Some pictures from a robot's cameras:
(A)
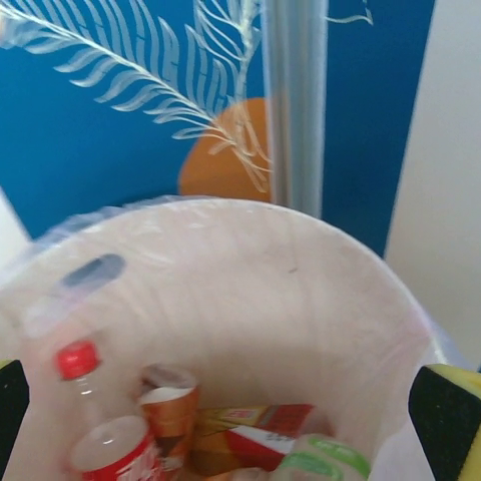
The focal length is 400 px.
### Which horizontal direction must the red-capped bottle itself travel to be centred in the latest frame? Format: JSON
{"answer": "right"}

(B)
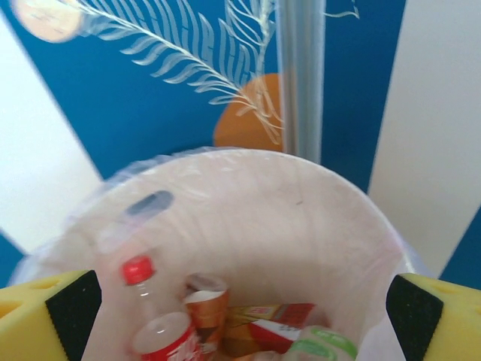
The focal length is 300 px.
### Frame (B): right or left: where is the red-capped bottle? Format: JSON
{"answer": "left"}

